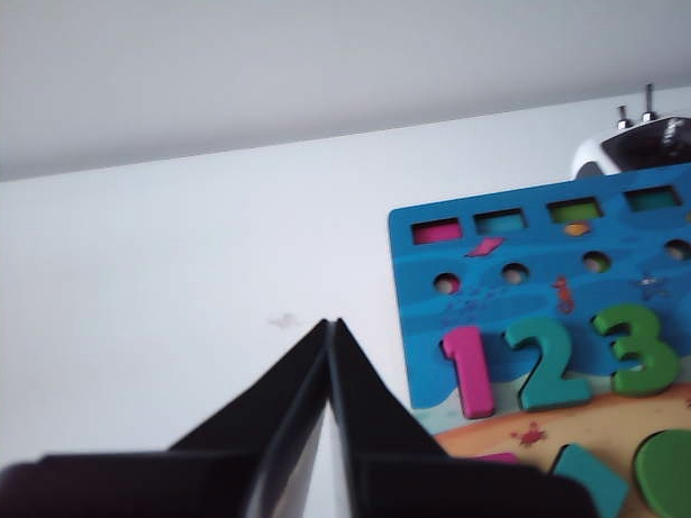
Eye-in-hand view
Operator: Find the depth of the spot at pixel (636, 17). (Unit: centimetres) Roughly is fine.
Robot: It's about 50 centimetres away.
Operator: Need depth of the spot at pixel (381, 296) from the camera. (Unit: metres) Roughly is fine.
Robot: I'd estimate 0.33 metres.
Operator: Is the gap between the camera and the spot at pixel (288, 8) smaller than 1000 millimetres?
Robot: yes
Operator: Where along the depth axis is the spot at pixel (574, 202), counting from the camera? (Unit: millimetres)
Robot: I'd estimate 274 millimetres.
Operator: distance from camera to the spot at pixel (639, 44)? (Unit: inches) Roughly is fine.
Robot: About 20 inches.
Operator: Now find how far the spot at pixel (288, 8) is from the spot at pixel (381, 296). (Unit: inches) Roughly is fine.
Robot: roughly 12 inches
